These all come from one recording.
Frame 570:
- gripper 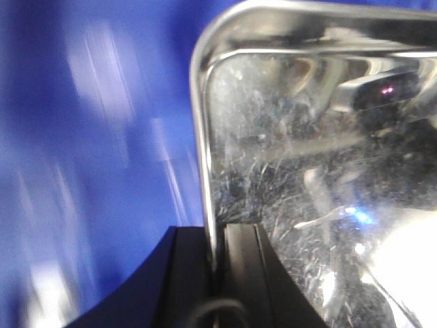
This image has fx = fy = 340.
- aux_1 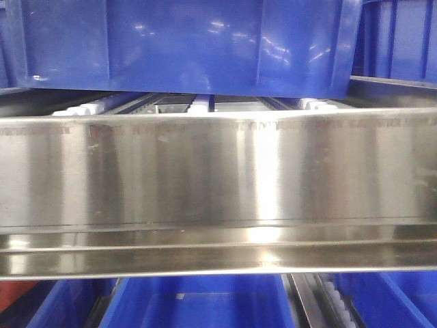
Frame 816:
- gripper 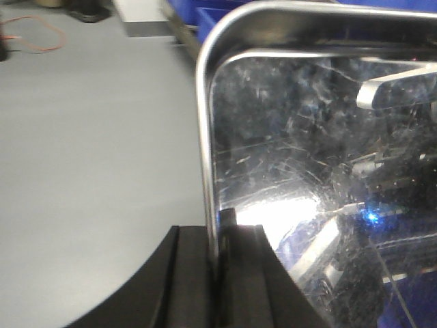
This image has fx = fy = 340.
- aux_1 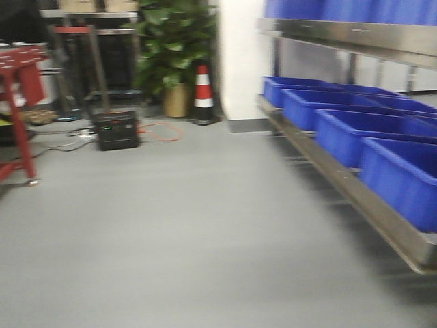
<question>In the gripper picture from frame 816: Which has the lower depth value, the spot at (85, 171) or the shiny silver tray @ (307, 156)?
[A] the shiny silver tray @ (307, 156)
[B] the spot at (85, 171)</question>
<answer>A</answer>
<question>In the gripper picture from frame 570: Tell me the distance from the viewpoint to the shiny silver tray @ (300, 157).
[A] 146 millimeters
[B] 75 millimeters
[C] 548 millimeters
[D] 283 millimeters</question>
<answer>A</answer>
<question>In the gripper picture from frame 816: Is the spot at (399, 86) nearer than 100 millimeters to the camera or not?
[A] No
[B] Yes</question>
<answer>A</answer>
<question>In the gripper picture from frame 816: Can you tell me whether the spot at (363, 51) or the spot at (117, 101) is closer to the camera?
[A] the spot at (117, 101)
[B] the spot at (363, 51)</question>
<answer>B</answer>
